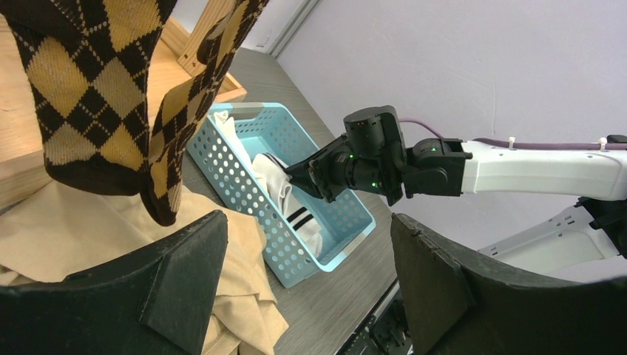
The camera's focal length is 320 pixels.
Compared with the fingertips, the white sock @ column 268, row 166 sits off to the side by 7.3cm to the left.
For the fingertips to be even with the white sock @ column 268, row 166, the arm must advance 28.7cm.
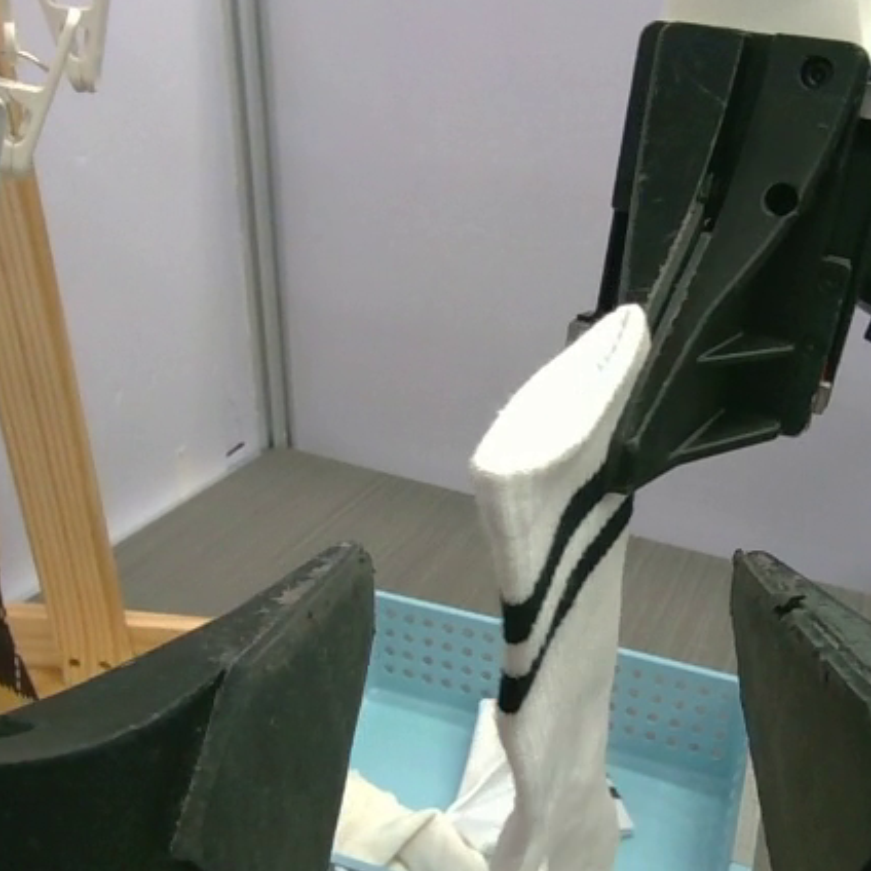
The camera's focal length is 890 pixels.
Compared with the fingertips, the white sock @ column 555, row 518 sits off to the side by 0.1cm to the right.
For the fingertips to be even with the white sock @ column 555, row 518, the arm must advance 0.7cm.
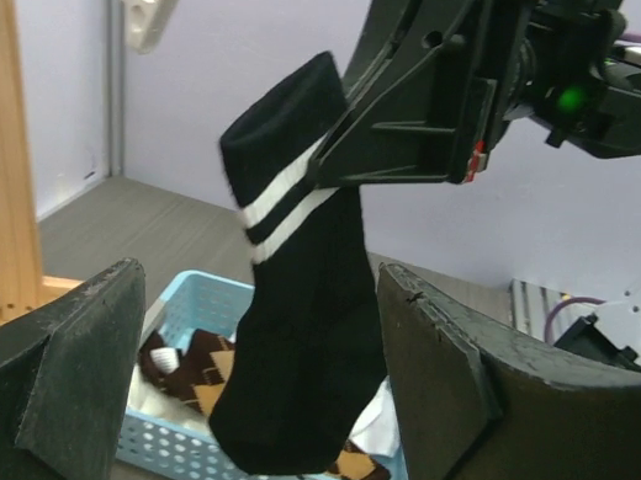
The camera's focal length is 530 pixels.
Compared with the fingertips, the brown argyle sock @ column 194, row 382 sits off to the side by 6.9cm to the left.
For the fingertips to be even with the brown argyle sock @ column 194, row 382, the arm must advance 11.7cm.
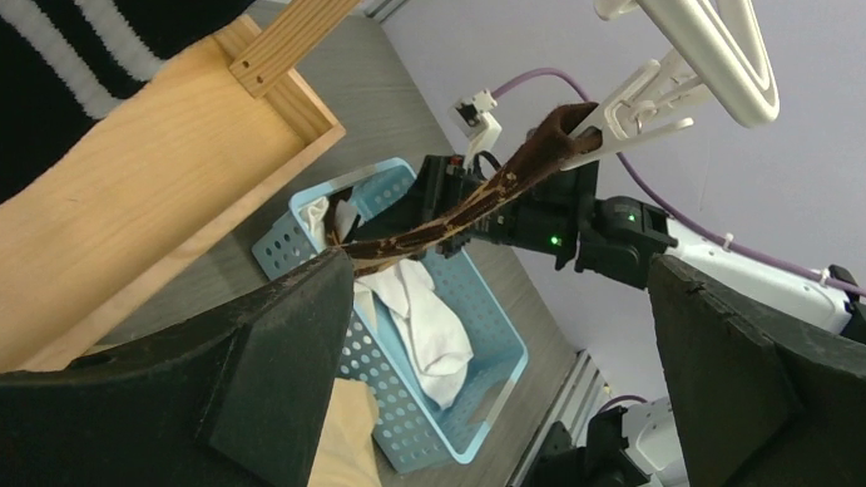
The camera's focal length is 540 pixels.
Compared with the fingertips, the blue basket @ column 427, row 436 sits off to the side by 7.0cm to the left.
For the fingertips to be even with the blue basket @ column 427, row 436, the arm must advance 6.2cm.
